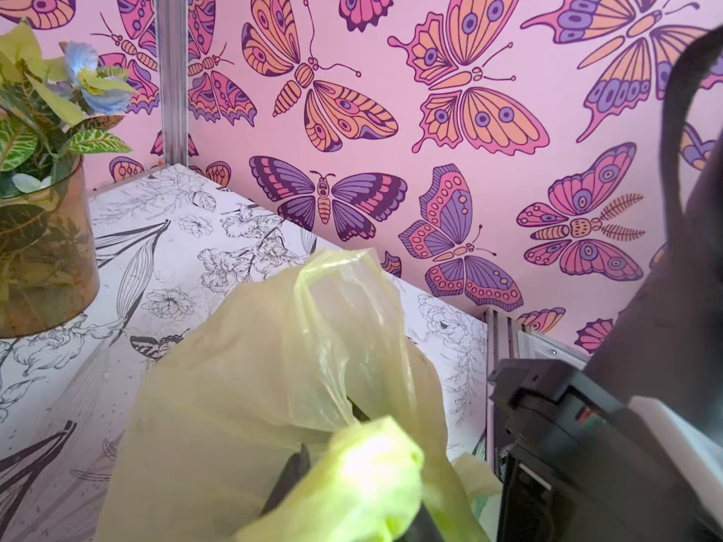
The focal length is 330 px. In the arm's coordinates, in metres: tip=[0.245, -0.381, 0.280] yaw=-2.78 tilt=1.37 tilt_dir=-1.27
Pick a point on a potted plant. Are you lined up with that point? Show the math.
Potted plant: pixel (2, 114)
Spot straight below the gripper: (346, 472)
Offset right in the picture ≈ -0.274 m
Offset up in the picture ≈ 0.244 m
Picture right, in the arm's axes = (cos(yaw), sin(yaw)) = (cos(-2.78), sin(-2.78)) = (-0.935, -0.354)
Picture up, in the arm's axes = (-sin(yaw), cos(yaw)) = (0.354, -0.935)
Move = offset right × picture right + offset up × picture up = -0.274 × (-0.935, -0.354) + 0.244 × (0.354, -0.935) = (0.343, -0.131) m
New position = tip + move = (0.245, -0.381) + (0.343, -0.131) = (0.588, -0.512) m
Length of the move = √(0.343² + (-0.131)²) = 0.367 m
Lined up (within 0.02 m)? 0.367 ≥ 0.02, so no
